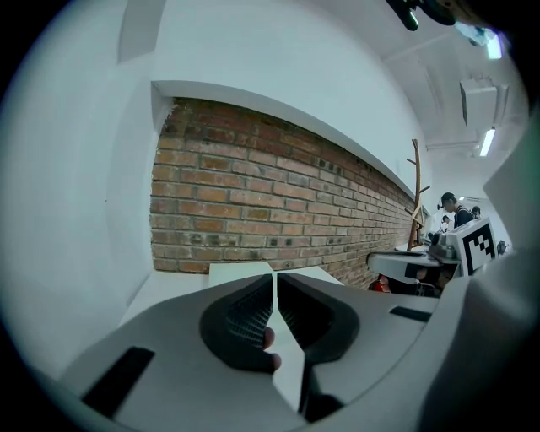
Comparing the spot at pixel 375,170 and the spot at pixel 218,202, the smaller distance from the camera belongs to the spot at pixel 218,202.
The spot at pixel 361,218 sits 78.2 centimeters from the camera.
Of the two, the spot at pixel 183,194 and the spot at pixel 249,239, the one nearest the camera is the spot at pixel 183,194.
The estimated depth of the spot at pixel 166,157 from the camera is 36.4 centimeters.
A string stretched from the spot at pixel 375,170 to the spot at pixel 361,218 would measure 42.1 centimeters.
The spot at pixel 202,139 lies at roughly 40.1 centimeters from the camera.
